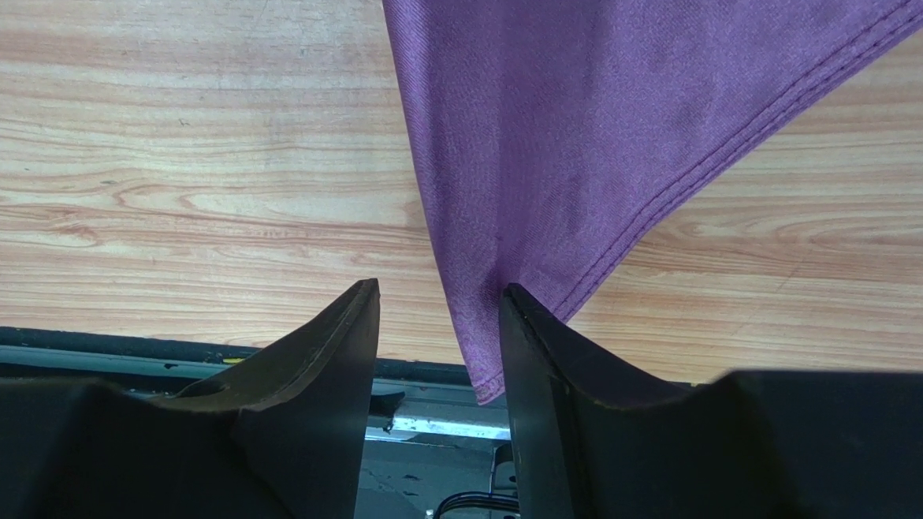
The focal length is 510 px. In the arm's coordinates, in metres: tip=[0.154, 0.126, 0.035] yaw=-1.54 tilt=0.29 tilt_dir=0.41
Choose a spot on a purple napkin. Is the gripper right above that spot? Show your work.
Purple napkin: at (604, 70)
Going straight down, the gripper lands at: (443, 254)
Offset right in the picture ≈ 0.041 m
Offset up in the picture ≈ 0.059 m
Picture right, in the arm's axes = (cos(yaw), sin(yaw)) = (cos(-1.54), sin(-1.54)) = (0.031, -1.000)
Picture up, in the arm's axes = (-sin(yaw), cos(yaw)) = (1.000, 0.031)
Move = offset right × picture right + offset up × picture up = 0.041 × (0.031, -1.000) + 0.059 × (1.000, 0.031) = (0.060, -0.039) m
Target = tip + move = (0.154, 0.126) + (0.060, -0.039) = (0.214, 0.087) m
Distance to move = √(0.060² + (-0.039)²) = 0.072 m
Lined up (within 0.02 m)? 0.072 ≥ 0.02, so no
